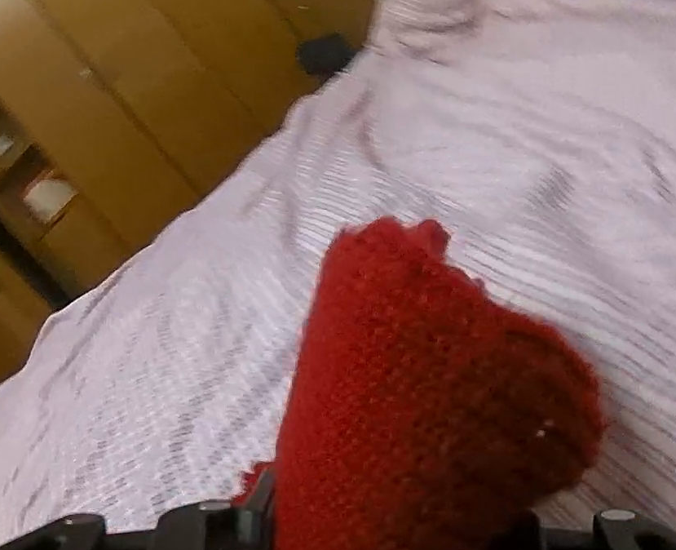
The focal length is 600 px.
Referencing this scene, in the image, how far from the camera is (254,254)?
2.124 ft

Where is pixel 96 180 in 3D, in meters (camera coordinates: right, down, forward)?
(-1.057, -0.431, 2.507)

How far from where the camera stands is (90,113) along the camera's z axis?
7.988 feet

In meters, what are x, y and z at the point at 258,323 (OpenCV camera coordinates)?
(-0.067, 0.040, 0.508)

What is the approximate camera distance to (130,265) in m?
1.368

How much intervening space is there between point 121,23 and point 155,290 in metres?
1.977

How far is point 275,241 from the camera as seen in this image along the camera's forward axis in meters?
0.633

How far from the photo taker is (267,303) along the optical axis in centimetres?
53.0

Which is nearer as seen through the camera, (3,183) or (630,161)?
(630,161)

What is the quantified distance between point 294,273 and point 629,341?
353 mm

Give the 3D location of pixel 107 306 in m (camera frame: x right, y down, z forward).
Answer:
(-0.460, 0.056, 1.150)

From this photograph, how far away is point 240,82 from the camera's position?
101.07 inches

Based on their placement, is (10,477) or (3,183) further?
(3,183)

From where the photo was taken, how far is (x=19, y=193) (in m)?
2.774

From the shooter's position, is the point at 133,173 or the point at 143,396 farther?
the point at 133,173

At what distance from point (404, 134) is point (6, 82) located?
7.774 ft

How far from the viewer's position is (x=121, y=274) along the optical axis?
1348 mm

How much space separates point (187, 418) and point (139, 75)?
235.8 centimetres

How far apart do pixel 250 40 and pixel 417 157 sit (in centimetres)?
222.1

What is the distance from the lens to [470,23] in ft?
3.077

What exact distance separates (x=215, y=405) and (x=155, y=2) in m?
2.469

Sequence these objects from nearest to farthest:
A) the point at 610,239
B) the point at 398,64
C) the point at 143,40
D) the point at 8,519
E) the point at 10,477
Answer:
the point at 610,239 → the point at 8,519 → the point at 10,477 → the point at 398,64 → the point at 143,40

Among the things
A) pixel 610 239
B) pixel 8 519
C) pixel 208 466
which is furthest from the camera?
pixel 8 519
